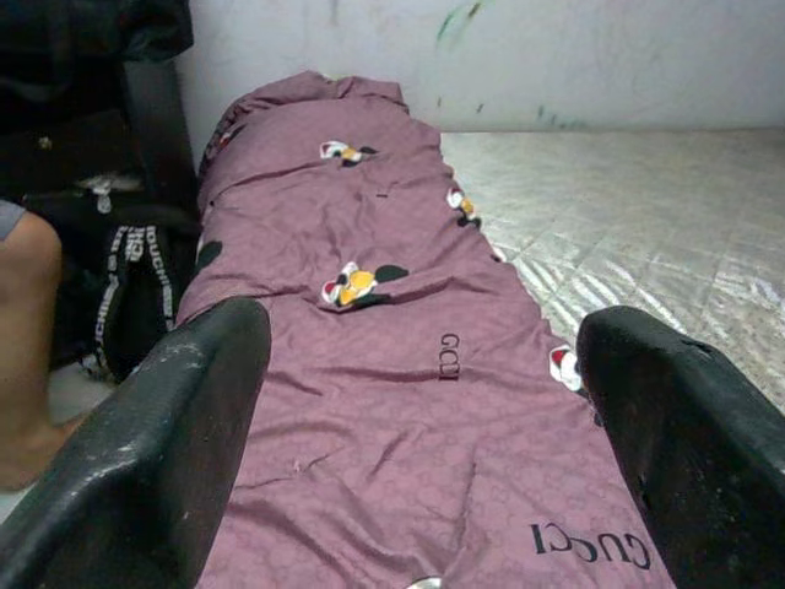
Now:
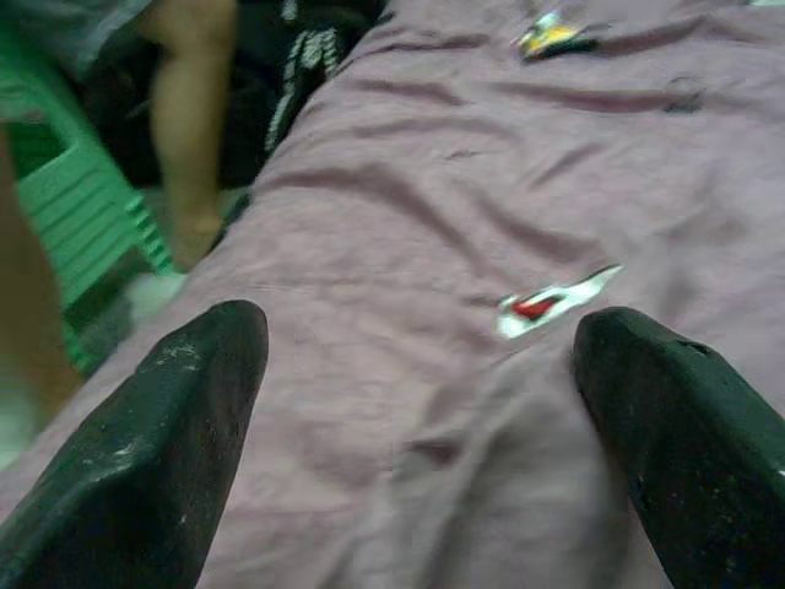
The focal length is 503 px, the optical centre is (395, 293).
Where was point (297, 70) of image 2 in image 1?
[121, 262]
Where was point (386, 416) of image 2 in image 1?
out of view
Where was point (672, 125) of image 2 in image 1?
[448, 396]
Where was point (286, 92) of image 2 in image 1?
[111, 282]
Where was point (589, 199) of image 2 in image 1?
[408, 494]
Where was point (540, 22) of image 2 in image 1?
[345, 270]
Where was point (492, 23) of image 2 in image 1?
[307, 268]
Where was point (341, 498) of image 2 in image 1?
out of view
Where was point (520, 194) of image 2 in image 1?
[365, 498]
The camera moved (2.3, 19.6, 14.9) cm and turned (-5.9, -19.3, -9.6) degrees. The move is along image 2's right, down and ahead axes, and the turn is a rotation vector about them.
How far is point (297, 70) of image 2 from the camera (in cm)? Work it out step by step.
In image 1: (121, 262)
Lens distortion: small
With the camera's turn undone = (121, 262) rotated by (5.9, 19.3, 9.6) degrees = (322, 188)
Disparity in y = 188 - 70 = 118 px
Pixels from centre = 188 - 293 = -105 px
Depth = (focal length * move down - pixels from centre * move ahead) / disparity = (503 * 19.6 - (-105) * 14.9) / 118 = (9858.8 - (-1564.5)) / 118 = 11423.3 / 118 = 96.8 cm
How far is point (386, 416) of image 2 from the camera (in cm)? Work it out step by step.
In image 1: out of view, so can't triangulate
Depth ≈ 17.4 cm
